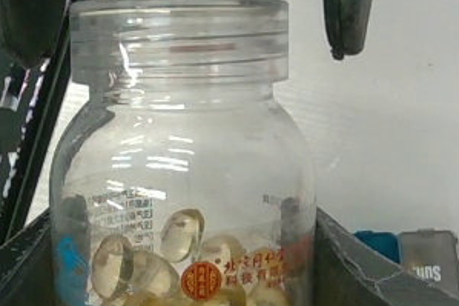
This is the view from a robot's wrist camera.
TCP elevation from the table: 16 centimetres
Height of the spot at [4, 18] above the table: 22 centimetres
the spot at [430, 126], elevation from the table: 0 centimetres
